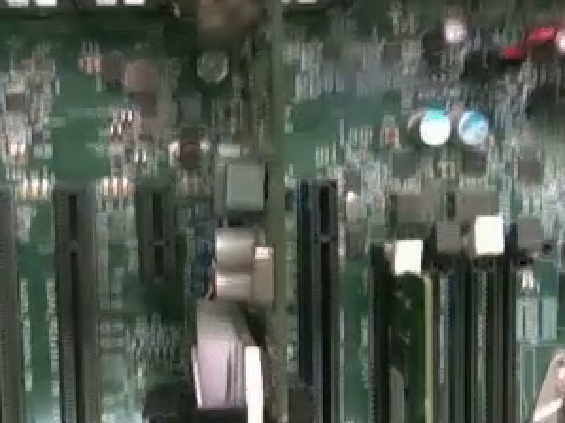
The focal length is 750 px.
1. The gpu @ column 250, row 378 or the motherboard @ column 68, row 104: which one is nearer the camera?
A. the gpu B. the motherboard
A
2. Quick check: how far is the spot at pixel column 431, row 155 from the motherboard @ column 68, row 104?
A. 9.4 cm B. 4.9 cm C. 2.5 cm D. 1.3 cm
A
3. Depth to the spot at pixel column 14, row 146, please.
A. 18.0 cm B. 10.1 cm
A
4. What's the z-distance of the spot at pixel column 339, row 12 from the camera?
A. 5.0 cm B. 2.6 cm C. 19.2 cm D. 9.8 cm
C
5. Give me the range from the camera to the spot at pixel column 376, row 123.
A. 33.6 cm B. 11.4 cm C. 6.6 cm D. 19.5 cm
D
